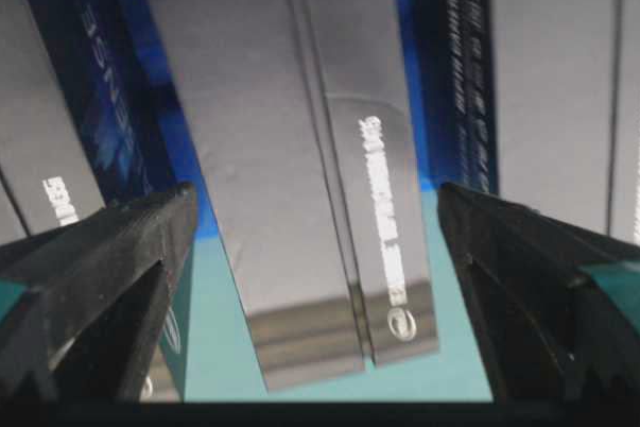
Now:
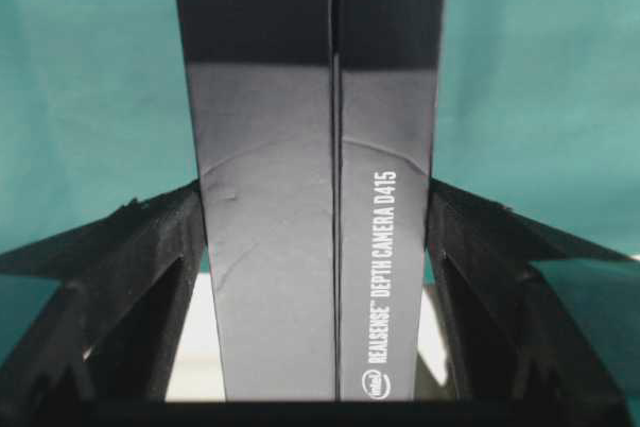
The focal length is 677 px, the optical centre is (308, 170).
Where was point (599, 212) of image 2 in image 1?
out of view
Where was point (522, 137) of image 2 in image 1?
out of view
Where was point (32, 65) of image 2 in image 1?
out of view
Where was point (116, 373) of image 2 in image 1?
on the gripper
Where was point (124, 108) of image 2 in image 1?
out of view
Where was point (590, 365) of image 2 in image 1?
on the gripper
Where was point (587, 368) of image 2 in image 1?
on the gripper
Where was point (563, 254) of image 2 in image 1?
on the gripper
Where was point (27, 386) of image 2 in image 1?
on the gripper
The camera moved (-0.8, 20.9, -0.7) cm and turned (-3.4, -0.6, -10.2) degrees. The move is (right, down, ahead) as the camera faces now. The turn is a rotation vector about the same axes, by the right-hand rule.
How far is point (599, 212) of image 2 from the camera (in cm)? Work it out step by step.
Match in image 1: out of view, so can't triangulate
Depth by eye ≈ 47.8 cm
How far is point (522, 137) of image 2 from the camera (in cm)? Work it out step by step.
Match in image 1: out of view, so can't triangulate
Depth by eye ≈ 44.5 cm
